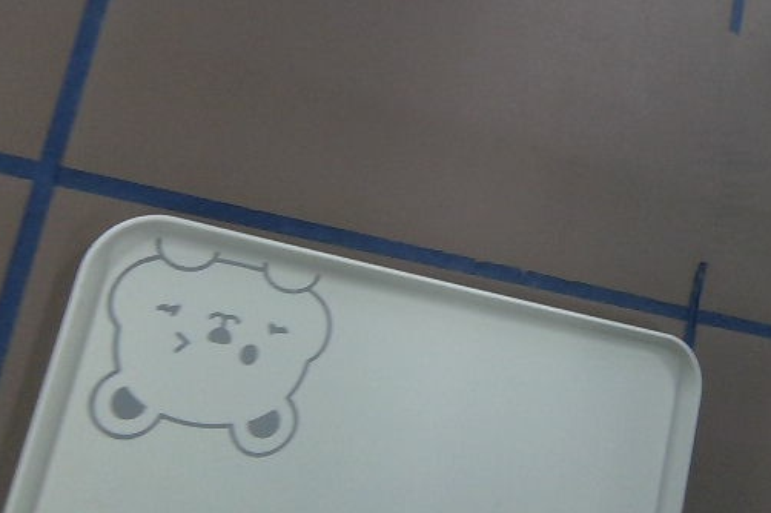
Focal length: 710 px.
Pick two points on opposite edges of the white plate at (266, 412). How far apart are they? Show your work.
Real span ≈ 38.6 cm
Edges: (39, 402), (698, 402)
Span in the image = 698 - 39 = 659 px
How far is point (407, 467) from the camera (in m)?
0.40
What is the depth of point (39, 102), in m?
0.35
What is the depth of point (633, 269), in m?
0.47
